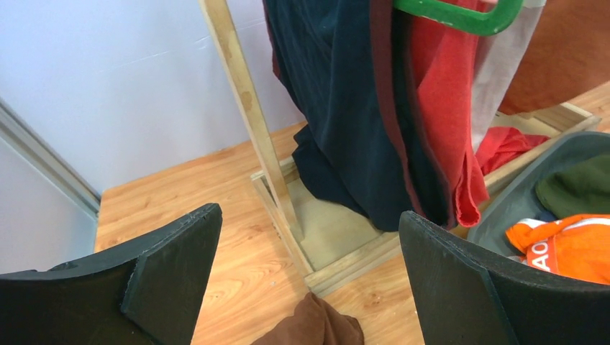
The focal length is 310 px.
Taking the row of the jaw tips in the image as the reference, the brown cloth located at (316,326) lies below it.
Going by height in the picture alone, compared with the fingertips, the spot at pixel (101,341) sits lower.
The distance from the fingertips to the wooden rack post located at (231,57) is 18.9 cm.
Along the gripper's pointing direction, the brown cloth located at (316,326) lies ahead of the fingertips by 1.7 cm.
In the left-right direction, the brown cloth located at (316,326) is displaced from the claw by 0.8 cm right.
